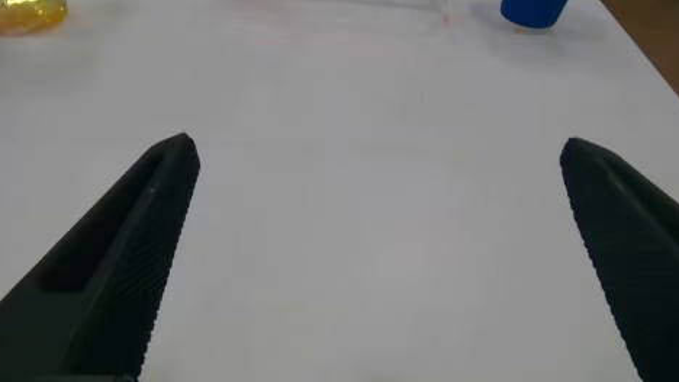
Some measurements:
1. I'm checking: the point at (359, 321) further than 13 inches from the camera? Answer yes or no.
no
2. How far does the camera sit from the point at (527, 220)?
11.8 inches
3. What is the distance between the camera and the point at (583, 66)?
17.3 inches
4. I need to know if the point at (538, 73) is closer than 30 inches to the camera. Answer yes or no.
yes
